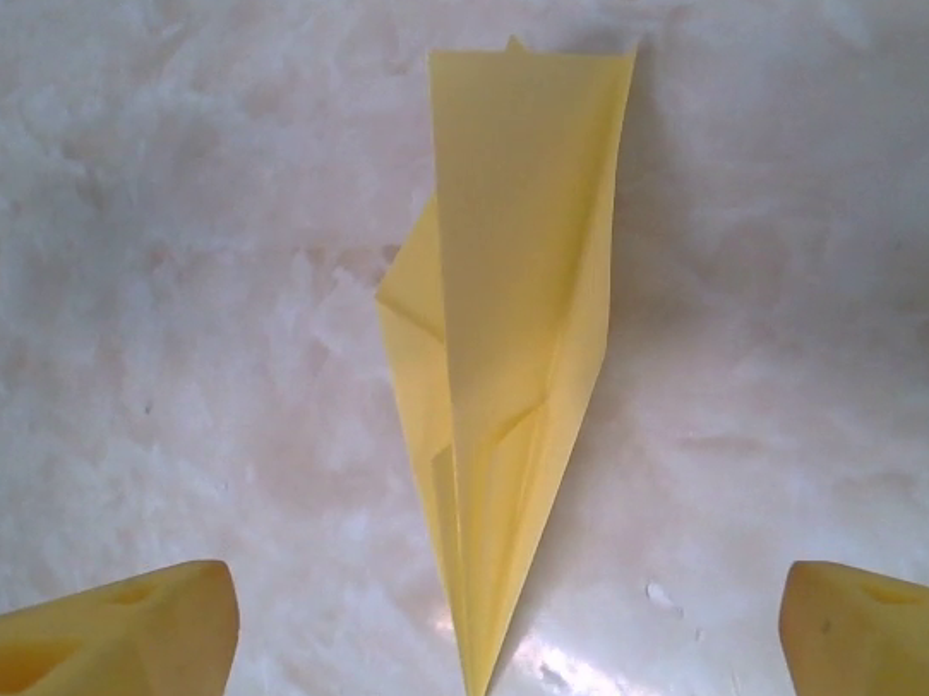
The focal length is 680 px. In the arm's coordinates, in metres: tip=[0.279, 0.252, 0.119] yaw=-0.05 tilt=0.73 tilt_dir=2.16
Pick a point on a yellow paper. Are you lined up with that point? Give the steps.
Yellow paper: pixel (492, 299)
Where the gripper would land if it went straight down: (691, 505)
Error right in the image ≈ -0.040 m
Error up in the image ≈ 0.056 m
Image right, in the arm's axes = (cos(yaw), sin(yaw)) = (cos(-0.05), sin(-0.05)) = (0.999, -0.050)
Image up, in the arm's axes = (-sin(yaw), cos(yaw)) = (0.050, 0.999)
Move = error right · image right + error up · image up = -0.040 · (0.999, -0.050) + 0.056 · (0.050, 0.999) = (-0.037, 0.058) m
New position = tip + move = (0.279, 0.252) + (-0.037, 0.058) = (0.242, 0.310) m
Distance to move = √((-0.037)² + 0.058²) = 0.069 m
Lined up (within 0.02 m)? 0.069 ≥ 0.02, so no
